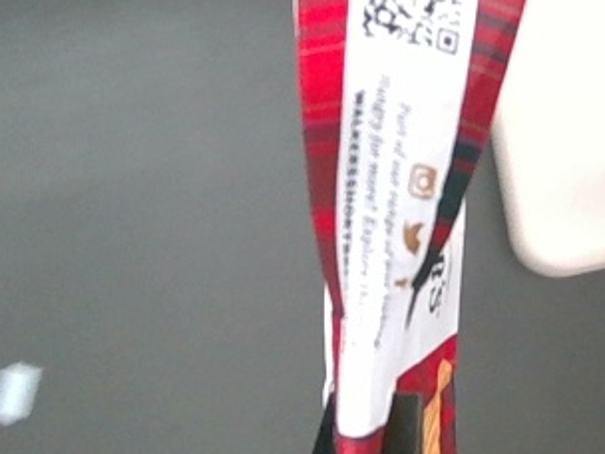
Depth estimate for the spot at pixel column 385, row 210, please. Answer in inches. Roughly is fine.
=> Somewhere near 4 inches.
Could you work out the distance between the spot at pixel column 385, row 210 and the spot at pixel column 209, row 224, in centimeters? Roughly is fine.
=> 43 centimeters
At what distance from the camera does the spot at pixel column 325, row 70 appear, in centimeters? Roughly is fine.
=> 11 centimeters or so.
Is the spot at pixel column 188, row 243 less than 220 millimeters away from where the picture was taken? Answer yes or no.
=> no
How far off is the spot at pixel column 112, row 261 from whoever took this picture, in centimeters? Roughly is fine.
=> It's roughly 54 centimeters from the lens.
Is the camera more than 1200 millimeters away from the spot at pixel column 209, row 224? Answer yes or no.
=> no
